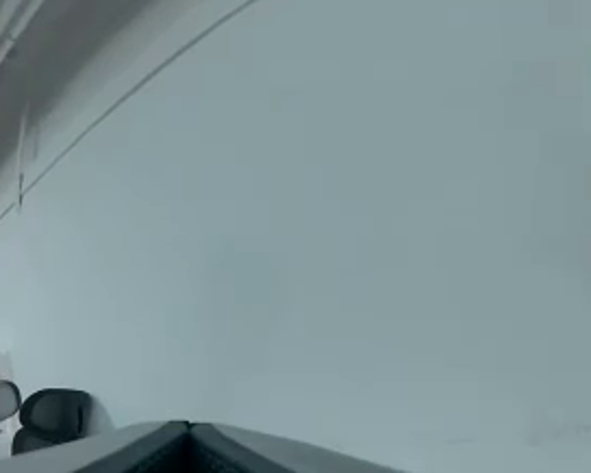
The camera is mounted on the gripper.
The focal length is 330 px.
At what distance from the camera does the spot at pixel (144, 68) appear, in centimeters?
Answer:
Looks like 99.0 cm.
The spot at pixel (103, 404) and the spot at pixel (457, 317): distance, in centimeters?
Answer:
94.5 cm
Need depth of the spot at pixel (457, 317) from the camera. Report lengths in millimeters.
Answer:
Depth: 503 mm.
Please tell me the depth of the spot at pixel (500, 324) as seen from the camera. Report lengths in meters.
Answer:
That's 0.474 m.
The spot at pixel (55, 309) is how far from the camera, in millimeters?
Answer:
Approximately 992 mm.
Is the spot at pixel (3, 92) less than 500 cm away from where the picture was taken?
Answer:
yes
